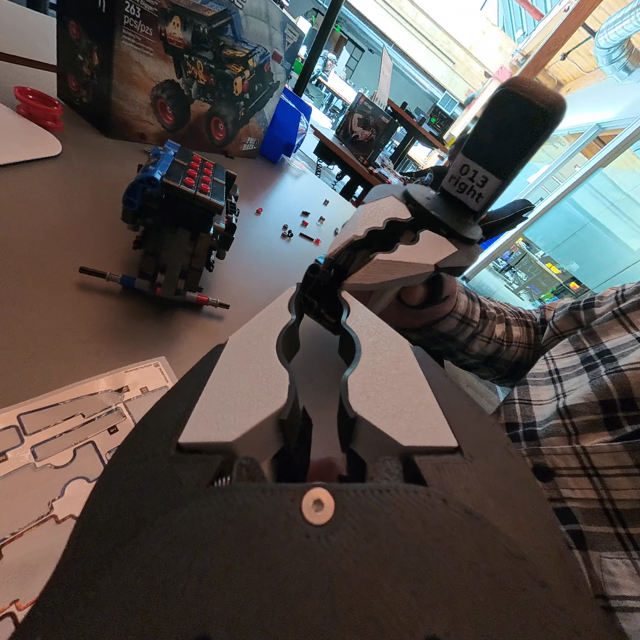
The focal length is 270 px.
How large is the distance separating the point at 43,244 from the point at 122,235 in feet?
0.165

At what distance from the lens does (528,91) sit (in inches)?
6.30

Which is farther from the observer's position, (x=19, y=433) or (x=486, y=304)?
(x=486, y=304)

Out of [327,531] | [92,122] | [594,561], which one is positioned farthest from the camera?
[92,122]

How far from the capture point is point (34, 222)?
0.185 metres

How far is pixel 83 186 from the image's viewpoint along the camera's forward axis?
0.230 m

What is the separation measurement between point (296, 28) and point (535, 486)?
1.801ft

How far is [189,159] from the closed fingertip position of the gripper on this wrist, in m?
0.134

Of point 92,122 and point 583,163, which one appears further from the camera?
point 583,163

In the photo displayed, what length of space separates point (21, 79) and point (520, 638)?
1.662 ft

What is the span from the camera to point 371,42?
4.814m

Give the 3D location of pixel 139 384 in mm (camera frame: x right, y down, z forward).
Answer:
(-105, 38, 156)

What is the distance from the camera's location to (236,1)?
29.4 cm

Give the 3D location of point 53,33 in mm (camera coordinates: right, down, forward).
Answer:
(-381, -409, 384)

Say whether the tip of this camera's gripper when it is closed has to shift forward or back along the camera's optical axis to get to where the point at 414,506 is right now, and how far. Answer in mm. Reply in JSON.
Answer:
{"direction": "back", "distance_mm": 103}

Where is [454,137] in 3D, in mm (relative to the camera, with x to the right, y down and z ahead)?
(2462, -3349, 4927)

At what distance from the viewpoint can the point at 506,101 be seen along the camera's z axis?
0.168 m

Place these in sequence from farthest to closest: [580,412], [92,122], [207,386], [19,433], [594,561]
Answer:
[92,122] > [580,412] > [594,561] > [19,433] > [207,386]

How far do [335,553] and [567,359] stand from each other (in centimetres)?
31.6

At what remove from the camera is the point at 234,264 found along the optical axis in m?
0.275

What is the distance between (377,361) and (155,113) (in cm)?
40.0

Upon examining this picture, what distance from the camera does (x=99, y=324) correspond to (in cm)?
16.6

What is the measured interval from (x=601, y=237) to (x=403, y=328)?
3269mm

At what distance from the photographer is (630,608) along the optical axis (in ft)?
0.487

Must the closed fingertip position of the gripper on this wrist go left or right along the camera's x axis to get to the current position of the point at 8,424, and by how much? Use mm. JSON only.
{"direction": "left", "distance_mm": 137}

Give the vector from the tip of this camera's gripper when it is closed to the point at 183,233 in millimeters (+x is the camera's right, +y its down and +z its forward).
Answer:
(-88, -40, 21)

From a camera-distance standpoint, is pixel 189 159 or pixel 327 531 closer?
pixel 327 531
